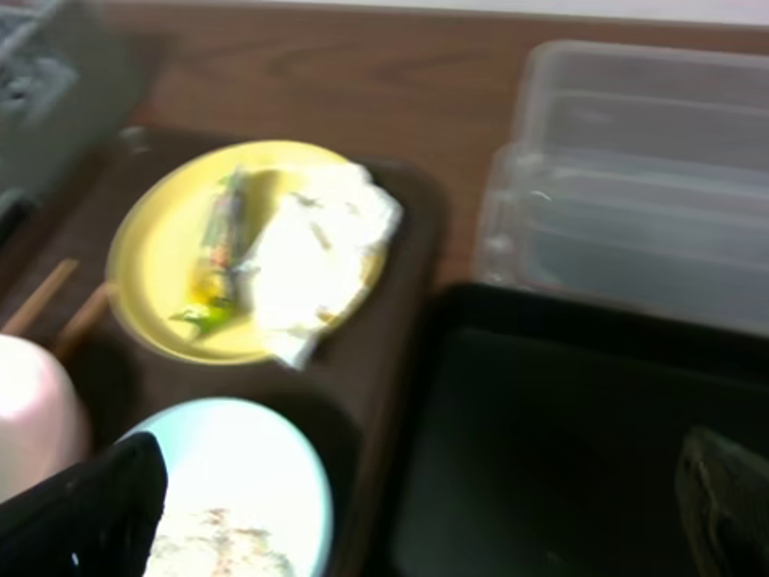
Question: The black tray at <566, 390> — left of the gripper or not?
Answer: nope

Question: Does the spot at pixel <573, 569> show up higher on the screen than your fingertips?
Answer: nope

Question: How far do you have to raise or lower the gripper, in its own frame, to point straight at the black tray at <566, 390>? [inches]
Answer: down 4.5 inches

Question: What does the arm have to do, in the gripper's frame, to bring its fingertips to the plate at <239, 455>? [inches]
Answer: left 3.7 inches, then down 5.2 inches, then forward 5.9 inches

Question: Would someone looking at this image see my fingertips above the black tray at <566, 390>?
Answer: nope

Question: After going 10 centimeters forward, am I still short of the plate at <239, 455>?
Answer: yep

